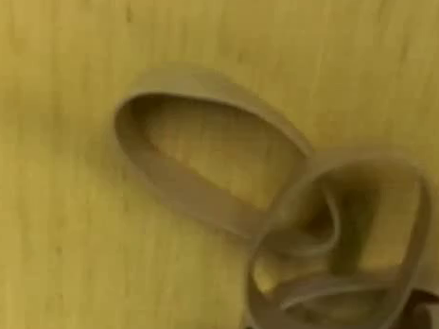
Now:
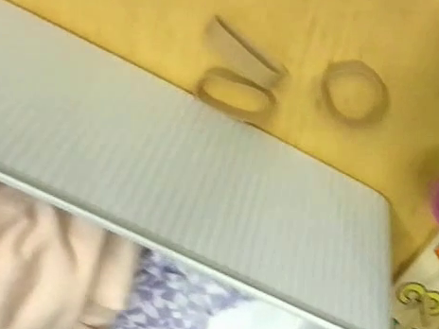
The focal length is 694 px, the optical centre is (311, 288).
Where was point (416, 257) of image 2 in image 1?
out of view
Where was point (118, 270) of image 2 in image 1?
out of view
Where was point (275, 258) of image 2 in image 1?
out of view
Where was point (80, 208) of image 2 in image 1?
out of view
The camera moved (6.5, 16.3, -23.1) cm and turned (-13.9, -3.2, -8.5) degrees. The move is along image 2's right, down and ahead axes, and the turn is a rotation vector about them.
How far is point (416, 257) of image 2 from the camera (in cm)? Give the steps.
In image 1: out of view, so can't triangulate
Depth ≈ 52.8 cm
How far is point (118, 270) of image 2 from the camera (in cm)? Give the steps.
In image 1: out of view, so can't triangulate
Depth ≈ 42.3 cm
